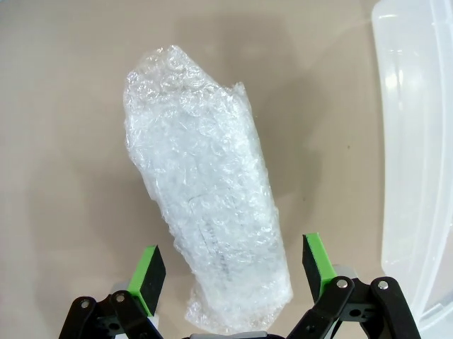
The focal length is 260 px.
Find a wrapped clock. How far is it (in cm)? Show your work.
Position in the image: (205, 205)
Opposite edges: (157, 203), (268, 175)
Apparent size = √((268 - 157)² + (203 - 175)²) = 114 px
Real size ≈ 5.3 cm
Distance from the camera = focal length × real size / apparent size = 260 × 5.3 / 114 = 12.1 cm
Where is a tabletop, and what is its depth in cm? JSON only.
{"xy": [71, 141], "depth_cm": 17.5}
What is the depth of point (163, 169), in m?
0.108
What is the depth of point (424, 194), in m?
0.234
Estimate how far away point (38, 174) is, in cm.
17.8
